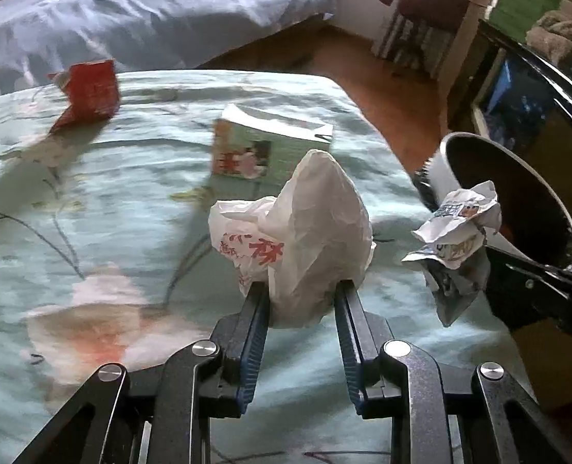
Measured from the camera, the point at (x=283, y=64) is 1.343 metres away.
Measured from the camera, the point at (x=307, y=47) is 1.568 metres away.
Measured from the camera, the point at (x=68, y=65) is 0.374 metres away.
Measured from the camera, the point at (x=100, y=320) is 0.154 metres away.
